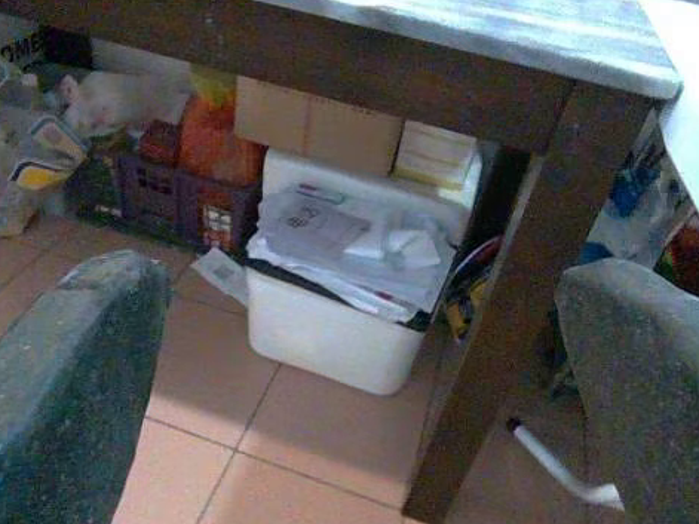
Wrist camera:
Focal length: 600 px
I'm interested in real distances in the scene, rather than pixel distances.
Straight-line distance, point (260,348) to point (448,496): 42.3 cm.
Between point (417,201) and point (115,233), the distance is 67.8 cm.
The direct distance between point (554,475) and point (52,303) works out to 98.3 cm.
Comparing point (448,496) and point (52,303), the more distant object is point (448,496).
